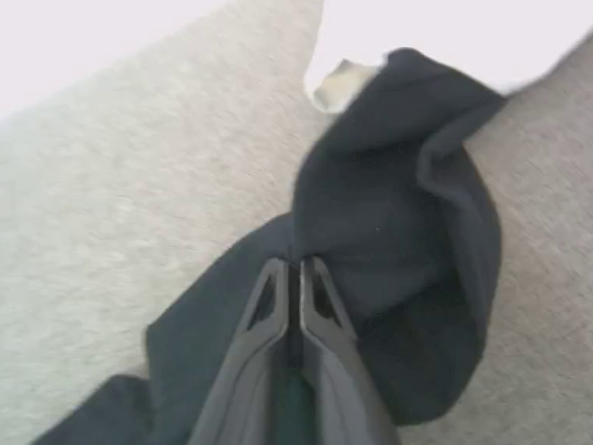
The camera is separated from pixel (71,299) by 17.7 centimeters.
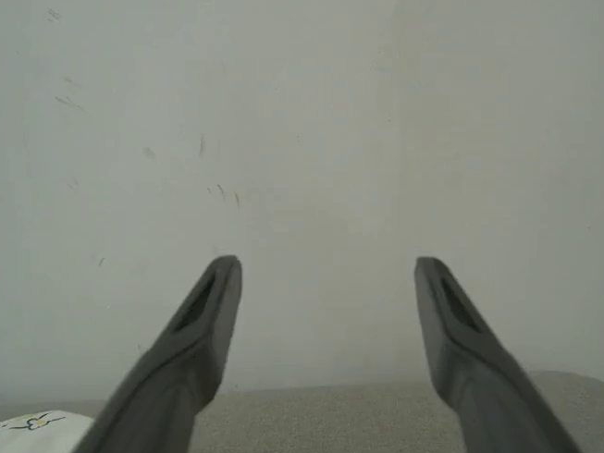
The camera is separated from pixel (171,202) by 55.9 centimeters.
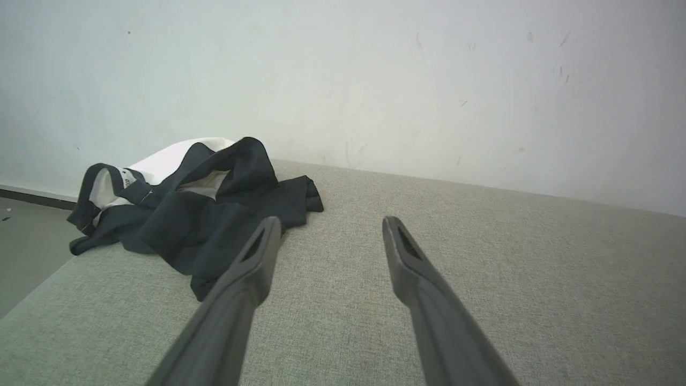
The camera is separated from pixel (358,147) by 63.7 centimeters.
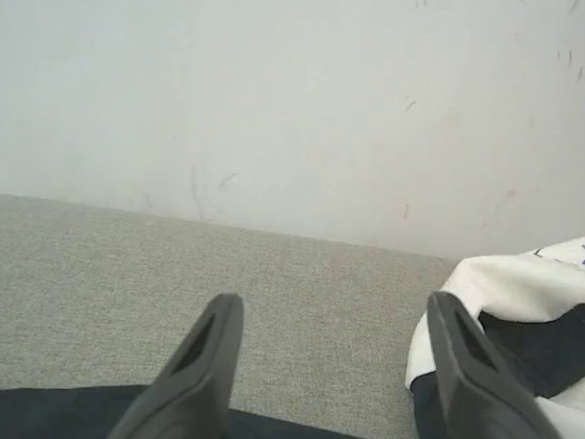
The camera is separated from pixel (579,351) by 26.7 centimeters.
